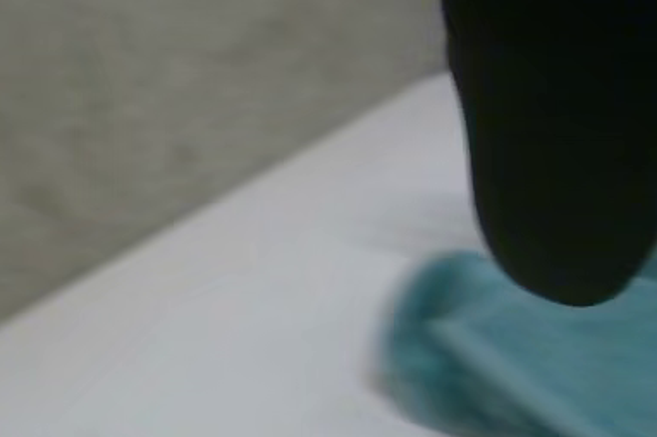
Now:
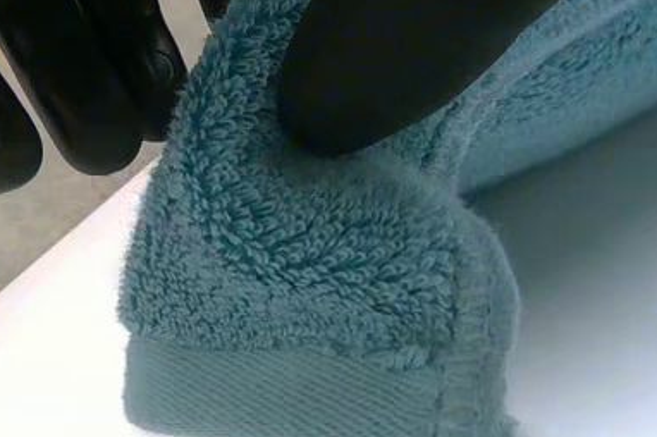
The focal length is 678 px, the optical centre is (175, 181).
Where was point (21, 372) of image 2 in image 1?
out of view
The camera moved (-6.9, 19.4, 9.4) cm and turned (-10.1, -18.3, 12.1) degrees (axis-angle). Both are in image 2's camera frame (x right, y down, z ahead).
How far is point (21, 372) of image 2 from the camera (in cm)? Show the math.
Same point in image 1: out of view, so can't triangulate
Depth: about 45.3 cm
